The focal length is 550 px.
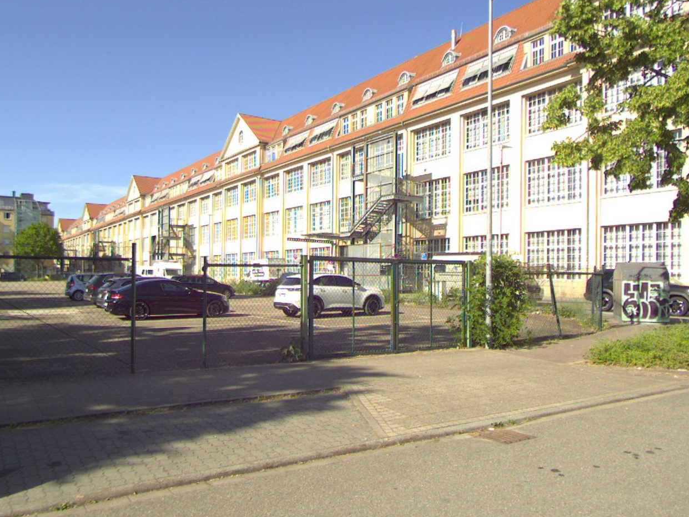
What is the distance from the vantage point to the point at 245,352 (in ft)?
34.4

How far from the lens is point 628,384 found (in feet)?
26.7

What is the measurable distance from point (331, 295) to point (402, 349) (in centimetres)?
1004

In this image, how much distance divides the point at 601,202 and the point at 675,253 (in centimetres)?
568

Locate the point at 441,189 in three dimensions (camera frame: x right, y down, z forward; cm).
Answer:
(852, -597, 5071)

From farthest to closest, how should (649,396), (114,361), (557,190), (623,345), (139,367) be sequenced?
(557,190) > (623,345) > (114,361) > (139,367) > (649,396)

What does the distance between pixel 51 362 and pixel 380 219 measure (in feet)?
137

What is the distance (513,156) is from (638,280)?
28060mm

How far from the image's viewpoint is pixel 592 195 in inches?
1524

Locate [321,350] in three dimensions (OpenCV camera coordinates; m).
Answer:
(-0.47, 1.77, 10.95)

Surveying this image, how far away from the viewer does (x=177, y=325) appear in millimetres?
15987

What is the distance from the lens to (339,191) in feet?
205

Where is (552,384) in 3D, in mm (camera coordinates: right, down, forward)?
(2836, 1680, 7902)

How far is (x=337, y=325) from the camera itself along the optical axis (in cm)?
1590

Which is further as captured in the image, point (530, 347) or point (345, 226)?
point (345, 226)

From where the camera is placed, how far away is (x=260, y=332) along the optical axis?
13964 millimetres

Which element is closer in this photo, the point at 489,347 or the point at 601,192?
the point at 489,347

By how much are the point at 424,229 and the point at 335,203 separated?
1437 cm

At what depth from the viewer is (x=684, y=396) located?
7475 mm

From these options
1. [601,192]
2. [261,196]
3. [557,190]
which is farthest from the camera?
[261,196]

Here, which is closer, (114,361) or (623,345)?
(114,361)

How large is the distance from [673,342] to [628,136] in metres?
3.83

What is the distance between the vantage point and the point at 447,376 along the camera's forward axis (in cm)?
823
